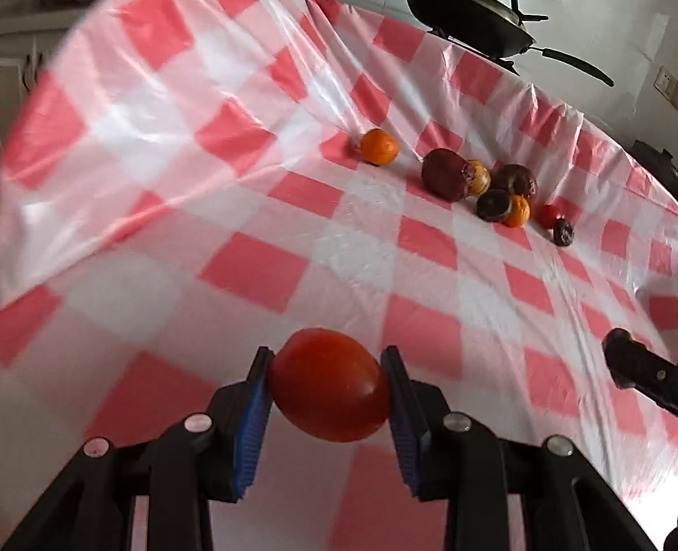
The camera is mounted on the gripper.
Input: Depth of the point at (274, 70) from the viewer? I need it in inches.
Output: approx. 11.0in
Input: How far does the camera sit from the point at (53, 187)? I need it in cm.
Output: approx. 13.9cm
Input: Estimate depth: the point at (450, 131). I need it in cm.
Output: approx. 42.9cm
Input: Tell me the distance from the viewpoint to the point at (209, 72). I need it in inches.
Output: approx. 8.6in
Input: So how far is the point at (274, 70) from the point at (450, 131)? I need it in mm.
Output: approx. 256mm
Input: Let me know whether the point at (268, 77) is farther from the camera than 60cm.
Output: nope
